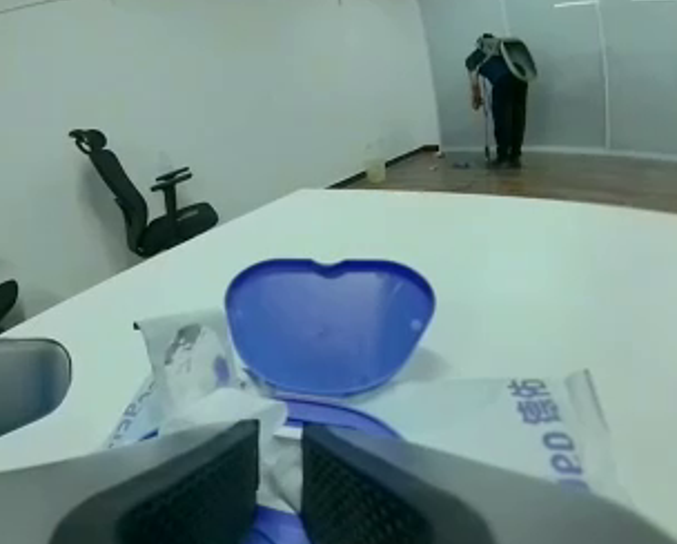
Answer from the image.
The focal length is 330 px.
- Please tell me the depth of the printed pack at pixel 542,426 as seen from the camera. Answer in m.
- 0.108 meters.
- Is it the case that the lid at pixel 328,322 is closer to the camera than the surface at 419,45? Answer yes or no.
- Yes.
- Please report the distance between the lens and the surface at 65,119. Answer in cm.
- 154.5 centimeters.
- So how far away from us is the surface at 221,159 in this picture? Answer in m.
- 2.440 meters.
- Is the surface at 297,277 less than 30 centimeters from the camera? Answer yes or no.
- Yes.
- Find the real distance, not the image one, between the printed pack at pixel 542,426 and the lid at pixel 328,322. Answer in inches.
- 4.0 inches.
